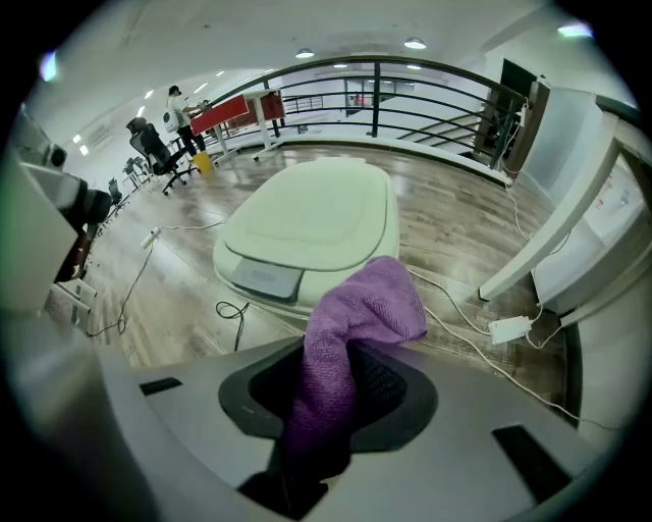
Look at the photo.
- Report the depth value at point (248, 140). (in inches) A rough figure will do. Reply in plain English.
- The camera sees point (248, 140) at a depth of 81 inches.
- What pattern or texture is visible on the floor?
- The floor has a wood-grain pattern laid out in planks.
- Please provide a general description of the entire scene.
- A gripper holds a purple cloth in front of a pale green, rounded object with a closed lid, which stands on a wood-look floor. White cables run across the floor, and a dark curved railing extends behind the object. In the background, a person stands near a red and white desk and a black office chair.
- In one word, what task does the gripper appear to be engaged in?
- Cleaning
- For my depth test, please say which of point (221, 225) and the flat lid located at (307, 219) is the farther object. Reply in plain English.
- Looking at point (221, 225) and the flat lid located at (307, 219), the one further back is point (221, 225).
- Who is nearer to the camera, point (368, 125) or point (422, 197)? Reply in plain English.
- In the comparison between point (368, 125) and point (422, 197), the closer to the camera is point (422, 197).
